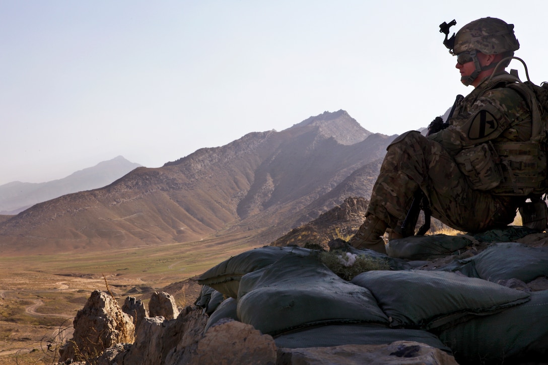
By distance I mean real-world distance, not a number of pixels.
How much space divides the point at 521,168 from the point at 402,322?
9.22 ft

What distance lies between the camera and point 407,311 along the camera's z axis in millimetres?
1814

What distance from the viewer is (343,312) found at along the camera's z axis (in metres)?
1.70

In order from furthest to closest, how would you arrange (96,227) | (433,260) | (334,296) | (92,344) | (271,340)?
(96,227)
(92,344)
(433,260)
(334,296)
(271,340)

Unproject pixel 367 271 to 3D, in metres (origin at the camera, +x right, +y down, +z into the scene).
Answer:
(0.48, 0.46, 2.40)

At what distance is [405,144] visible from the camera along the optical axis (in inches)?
158

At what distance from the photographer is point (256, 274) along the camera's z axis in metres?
2.20

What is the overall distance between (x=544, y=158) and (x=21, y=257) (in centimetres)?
5462

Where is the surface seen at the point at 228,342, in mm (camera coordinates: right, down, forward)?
(-126, 448, 1315)

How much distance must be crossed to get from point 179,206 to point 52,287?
4150 cm

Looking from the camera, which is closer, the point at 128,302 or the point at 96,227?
the point at 128,302

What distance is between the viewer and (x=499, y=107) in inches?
154

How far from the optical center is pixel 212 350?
1.32 meters

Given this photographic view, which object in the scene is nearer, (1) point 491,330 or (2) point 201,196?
(1) point 491,330

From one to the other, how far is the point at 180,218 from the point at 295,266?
65340mm

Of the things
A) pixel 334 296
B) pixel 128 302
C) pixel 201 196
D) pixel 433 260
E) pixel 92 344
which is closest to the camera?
pixel 334 296

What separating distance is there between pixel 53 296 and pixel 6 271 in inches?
592

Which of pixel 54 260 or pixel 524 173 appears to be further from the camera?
pixel 54 260

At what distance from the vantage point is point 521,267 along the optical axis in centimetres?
243

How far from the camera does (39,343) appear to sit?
12.0m

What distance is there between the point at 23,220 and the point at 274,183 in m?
37.7

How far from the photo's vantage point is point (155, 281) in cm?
2900

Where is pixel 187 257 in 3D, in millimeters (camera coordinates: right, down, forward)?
(-7715, 6703, 42000)
